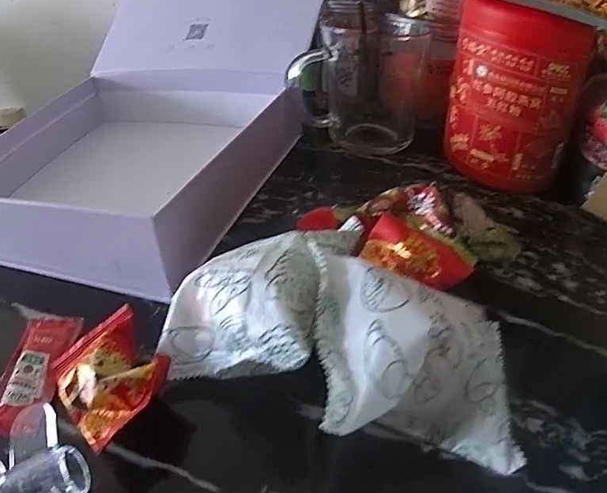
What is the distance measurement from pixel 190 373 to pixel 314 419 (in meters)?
0.062

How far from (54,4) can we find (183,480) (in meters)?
0.829

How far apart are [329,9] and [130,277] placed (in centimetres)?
30.3

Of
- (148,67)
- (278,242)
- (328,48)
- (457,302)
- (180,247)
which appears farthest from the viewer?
(148,67)

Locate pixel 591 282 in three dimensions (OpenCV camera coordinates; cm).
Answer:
(19.4, 1.4, 28.9)

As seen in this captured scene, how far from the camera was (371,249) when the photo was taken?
9.61 inches

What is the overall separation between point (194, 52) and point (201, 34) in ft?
0.071

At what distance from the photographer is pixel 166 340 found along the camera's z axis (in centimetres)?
21.7

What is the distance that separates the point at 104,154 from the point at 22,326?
0.207m

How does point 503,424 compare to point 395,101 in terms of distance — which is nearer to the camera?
point 503,424

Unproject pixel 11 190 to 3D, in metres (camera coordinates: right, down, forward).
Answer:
(-0.255, -0.063, 0.376)

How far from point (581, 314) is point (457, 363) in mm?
148

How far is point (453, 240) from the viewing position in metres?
0.240

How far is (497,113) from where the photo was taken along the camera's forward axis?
330 millimetres

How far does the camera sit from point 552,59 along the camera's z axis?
0.953 feet

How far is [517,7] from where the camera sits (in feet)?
0.922

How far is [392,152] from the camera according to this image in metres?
0.408

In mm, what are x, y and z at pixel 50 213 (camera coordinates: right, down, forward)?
(-143, -25, 254)

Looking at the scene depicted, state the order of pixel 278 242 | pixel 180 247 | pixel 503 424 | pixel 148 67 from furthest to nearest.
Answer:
pixel 148 67
pixel 180 247
pixel 278 242
pixel 503 424

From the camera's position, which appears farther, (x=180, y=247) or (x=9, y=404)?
(x=180, y=247)

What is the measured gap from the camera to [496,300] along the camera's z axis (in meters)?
0.272

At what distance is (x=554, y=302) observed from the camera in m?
0.272

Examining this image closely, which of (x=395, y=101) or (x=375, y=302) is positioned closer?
(x=375, y=302)
